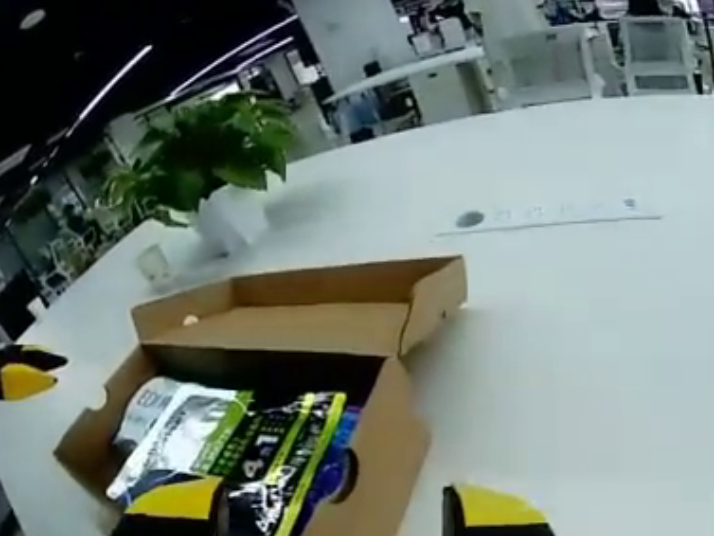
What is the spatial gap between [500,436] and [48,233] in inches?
267.32

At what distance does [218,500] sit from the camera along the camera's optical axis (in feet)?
0.28

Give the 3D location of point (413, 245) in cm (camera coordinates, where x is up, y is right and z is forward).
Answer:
(2.9, 7.3, 50.9)

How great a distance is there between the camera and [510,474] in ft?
0.70

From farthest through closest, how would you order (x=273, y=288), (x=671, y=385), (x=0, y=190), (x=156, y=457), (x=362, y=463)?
(x=0, y=190), (x=273, y=288), (x=156, y=457), (x=671, y=385), (x=362, y=463)

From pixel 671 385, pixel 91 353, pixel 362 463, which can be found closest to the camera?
pixel 362 463

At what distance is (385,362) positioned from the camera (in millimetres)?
216

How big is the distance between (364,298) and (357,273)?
26mm

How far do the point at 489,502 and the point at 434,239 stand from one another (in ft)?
1.43

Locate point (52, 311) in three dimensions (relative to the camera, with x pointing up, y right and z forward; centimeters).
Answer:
(-13.7, -109.1, 112.5)

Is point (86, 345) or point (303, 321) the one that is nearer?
point (303, 321)

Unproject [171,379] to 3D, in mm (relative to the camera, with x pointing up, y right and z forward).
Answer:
(-103, -174, 335)

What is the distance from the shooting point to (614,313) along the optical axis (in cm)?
28.5

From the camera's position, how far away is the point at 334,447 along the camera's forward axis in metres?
0.21

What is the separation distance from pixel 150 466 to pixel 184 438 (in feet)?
0.12

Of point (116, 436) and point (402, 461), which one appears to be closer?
point (402, 461)

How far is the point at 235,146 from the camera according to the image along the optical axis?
0.66m

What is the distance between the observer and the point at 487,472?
222 millimetres

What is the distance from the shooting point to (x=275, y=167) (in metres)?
0.74

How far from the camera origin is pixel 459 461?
0.24m

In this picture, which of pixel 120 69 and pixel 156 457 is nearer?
pixel 156 457

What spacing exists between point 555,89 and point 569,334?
74.88 inches

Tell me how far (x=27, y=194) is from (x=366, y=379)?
6915 mm
